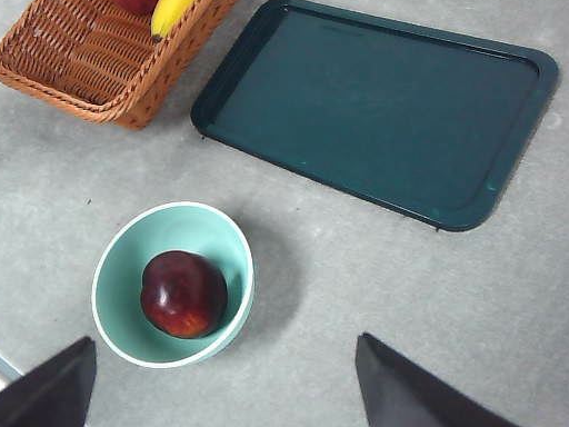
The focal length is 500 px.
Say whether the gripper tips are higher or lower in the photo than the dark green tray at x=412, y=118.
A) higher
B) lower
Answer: B) lower
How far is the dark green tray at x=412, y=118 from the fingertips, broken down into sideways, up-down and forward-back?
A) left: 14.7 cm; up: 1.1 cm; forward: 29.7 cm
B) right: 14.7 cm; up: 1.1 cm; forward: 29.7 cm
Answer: B) right: 14.7 cm; up: 1.1 cm; forward: 29.7 cm
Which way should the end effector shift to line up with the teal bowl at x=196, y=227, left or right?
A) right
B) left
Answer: B) left
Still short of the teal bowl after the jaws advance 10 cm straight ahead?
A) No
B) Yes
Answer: B) Yes
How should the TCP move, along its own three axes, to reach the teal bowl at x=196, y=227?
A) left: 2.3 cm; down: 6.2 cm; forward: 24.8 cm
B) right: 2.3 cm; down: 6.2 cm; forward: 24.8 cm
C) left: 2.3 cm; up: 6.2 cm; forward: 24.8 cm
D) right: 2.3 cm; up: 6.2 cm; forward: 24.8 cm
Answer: A) left: 2.3 cm; down: 6.2 cm; forward: 24.8 cm
